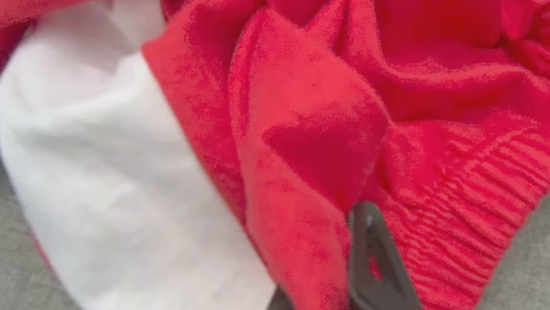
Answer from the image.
1. Pick the farther one: the point at (175, 48) or the point at (306, 276). Answer in JSON.
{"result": "point at (175, 48)"}
2. Depth of the shorts at (325, 14) from the viewer, in metres? No need to be exact. Answer in JSON.
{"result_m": 0.11}
3. Estimate the distance that separates the point at (215, 240) and the point at (89, 32). In metres, please. No need to be exact. Answer in JSON.
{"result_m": 0.05}
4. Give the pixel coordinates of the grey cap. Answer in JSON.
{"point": null}
